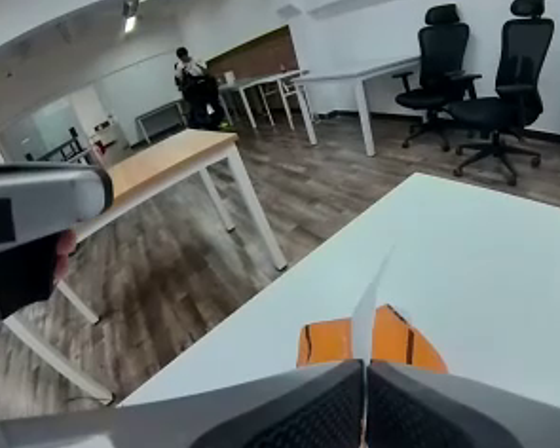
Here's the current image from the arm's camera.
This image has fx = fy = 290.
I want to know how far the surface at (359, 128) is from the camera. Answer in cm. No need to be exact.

286

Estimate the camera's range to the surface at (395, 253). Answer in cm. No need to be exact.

30

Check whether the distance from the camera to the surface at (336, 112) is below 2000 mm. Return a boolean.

False

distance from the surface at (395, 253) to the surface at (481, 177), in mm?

1601

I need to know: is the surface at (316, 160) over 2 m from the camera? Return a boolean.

True

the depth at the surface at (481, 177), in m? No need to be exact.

1.44

